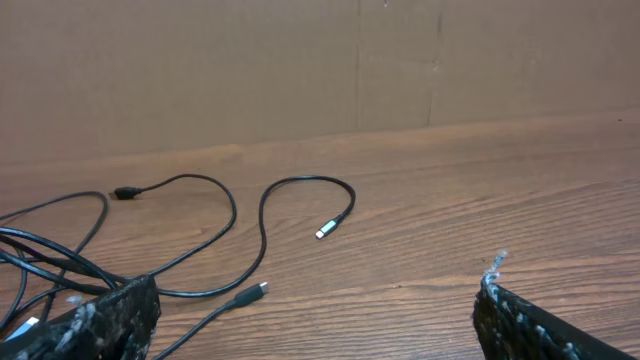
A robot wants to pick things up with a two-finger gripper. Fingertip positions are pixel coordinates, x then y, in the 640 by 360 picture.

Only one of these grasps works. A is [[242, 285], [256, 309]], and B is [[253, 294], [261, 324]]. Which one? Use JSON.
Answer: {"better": "A", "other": "finger_hits_object"}

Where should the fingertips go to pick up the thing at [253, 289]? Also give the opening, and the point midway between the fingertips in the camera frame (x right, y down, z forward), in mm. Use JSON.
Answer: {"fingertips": [[243, 285], [254, 310]], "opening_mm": 32, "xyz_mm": [-66, 106, 296]}

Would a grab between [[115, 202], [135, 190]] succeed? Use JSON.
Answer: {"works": true}

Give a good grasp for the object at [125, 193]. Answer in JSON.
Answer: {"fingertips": [[112, 198], [146, 194]]}

